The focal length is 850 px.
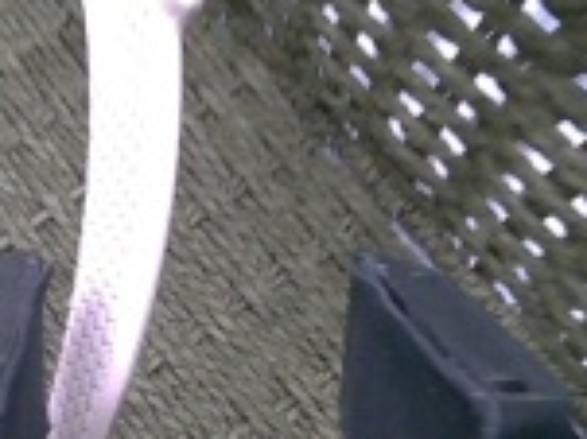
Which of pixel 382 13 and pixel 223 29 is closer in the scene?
pixel 382 13

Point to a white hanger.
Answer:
(122, 176)

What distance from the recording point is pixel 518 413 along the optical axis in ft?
0.248

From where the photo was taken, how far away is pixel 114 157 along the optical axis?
0.093 meters

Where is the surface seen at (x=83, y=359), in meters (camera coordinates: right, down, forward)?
(-0.024, 0.016, 0.092)

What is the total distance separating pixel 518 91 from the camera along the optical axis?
0.161 metres

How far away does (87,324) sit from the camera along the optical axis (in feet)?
0.302

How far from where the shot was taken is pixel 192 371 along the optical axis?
20.4cm

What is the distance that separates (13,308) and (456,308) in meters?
0.046

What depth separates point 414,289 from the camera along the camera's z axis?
0.097 m

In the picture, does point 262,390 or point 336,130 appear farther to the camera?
point 336,130

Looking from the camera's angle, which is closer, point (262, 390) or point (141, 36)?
point (141, 36)

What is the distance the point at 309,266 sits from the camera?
0.709 ft

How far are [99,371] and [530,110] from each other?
100 millimetres

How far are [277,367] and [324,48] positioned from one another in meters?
0.076

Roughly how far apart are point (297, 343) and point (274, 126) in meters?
0.059

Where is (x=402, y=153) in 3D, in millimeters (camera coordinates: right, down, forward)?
(24, -15, 206)

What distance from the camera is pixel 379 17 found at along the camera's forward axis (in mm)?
180
